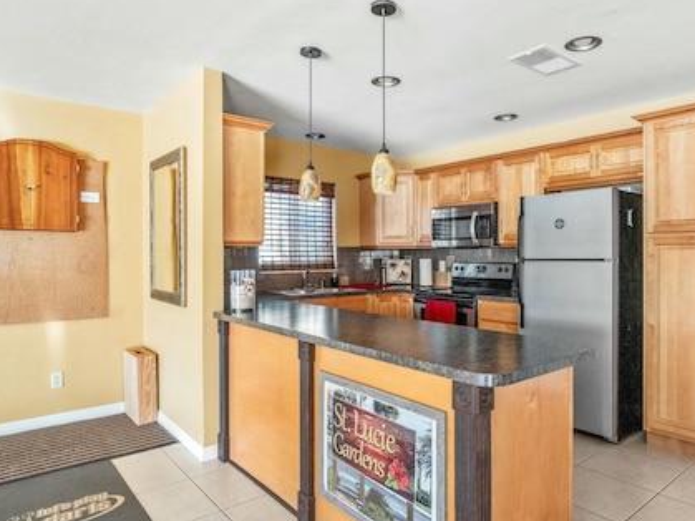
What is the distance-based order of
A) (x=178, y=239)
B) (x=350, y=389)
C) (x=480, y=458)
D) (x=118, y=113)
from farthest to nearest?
(x=118, y=113) → (x=178, y=239) → (x=350, y=389) → (x=480, y=458)

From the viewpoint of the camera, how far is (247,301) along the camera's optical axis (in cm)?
330

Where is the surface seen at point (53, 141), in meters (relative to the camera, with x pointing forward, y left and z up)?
(3.97, 2.19, 0.89)

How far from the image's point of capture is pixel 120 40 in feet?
9.39

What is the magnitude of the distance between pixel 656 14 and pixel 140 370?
13.1 ft

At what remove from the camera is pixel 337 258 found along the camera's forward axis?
5.61 meters

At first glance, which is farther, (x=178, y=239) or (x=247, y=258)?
(x=247, y=258)

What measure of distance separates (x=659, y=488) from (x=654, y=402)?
2.39 ft

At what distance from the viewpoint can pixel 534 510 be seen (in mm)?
1789

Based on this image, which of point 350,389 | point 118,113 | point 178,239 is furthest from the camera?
point 118,113

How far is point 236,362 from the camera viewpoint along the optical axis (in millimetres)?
3138

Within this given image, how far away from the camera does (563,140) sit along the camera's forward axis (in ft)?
13.9

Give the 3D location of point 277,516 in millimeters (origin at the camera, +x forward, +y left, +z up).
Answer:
(2513, 337, -1277)

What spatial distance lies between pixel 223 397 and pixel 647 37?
3.25m

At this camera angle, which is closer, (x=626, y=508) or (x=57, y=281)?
(x=626, y=508)

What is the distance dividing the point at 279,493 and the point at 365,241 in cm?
342

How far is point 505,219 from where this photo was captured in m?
4.47

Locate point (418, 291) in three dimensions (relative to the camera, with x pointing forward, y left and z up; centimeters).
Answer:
(508, -75, -32)

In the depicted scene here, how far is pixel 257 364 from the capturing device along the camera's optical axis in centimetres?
287

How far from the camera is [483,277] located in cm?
466

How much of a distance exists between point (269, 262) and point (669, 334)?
353cm

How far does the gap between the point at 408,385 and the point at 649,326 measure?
2298mm

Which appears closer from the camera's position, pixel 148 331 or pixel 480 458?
pixel 480 458
